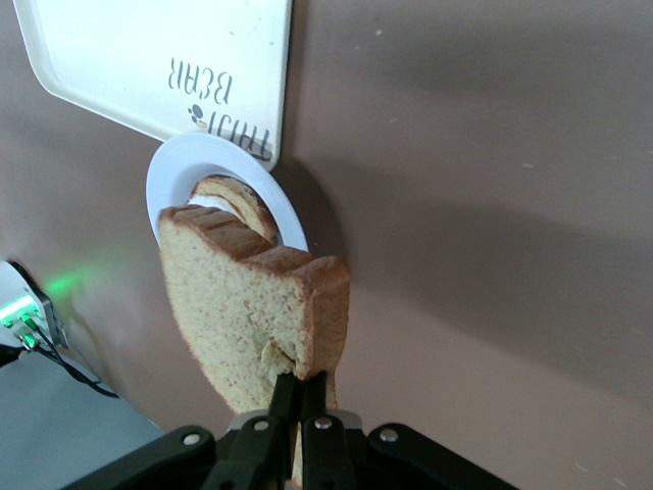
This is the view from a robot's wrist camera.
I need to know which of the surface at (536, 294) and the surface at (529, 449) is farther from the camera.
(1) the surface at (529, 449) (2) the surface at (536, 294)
1
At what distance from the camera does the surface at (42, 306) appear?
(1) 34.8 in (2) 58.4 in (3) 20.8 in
1
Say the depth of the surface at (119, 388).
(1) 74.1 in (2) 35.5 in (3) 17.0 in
2
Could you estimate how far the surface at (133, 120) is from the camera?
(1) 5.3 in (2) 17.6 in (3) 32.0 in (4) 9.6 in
2
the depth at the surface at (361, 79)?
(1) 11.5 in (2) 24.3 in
1
